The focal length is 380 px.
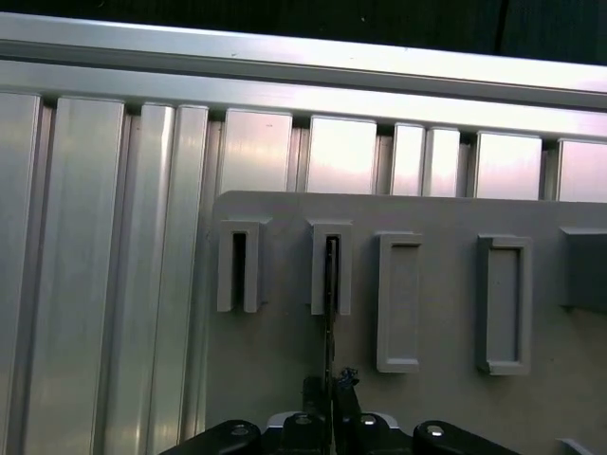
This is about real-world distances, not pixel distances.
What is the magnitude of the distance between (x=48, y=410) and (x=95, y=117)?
0.449ft

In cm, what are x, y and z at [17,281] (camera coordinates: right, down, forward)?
(-13.0, 2.2, 17.0)

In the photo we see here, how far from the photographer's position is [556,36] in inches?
39.77

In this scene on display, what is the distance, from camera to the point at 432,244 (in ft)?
0.553

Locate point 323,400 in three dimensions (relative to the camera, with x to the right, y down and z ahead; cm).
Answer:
(0.8, 6.0, 13.4)

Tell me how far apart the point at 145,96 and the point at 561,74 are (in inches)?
7.73

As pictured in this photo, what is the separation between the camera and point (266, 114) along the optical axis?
6.87 inches

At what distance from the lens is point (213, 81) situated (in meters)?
0.175

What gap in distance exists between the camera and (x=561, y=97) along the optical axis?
17.8 cm

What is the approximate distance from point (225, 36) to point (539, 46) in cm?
115.1

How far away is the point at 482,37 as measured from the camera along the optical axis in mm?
1005

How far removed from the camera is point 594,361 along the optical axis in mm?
169

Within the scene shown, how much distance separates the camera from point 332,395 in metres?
0.145

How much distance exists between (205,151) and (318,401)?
0.118m

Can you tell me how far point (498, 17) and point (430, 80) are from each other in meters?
1.087

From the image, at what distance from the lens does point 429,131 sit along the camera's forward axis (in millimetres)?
177

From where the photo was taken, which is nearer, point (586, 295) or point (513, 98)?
point (586, 295)

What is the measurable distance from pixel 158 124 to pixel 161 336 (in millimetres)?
98

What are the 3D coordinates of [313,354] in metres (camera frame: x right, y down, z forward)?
(0.005, 0.055, 0.167)
